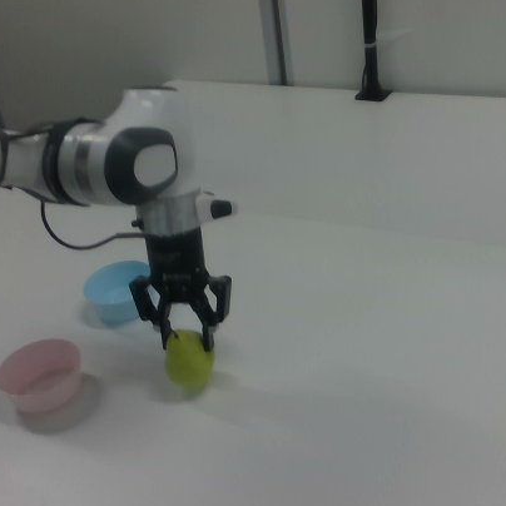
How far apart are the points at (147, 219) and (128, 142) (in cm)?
13.4
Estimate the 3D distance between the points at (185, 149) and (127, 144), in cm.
10.8
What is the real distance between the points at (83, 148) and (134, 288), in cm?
24.1
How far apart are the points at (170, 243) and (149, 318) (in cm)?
13.1
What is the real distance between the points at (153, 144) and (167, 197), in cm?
9.0
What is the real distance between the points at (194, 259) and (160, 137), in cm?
17.7
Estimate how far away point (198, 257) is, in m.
0.990
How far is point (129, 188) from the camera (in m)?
0.858
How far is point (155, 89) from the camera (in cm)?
91.0
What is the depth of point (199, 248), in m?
0.993
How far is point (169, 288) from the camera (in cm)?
100.8
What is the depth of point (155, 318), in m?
1.036
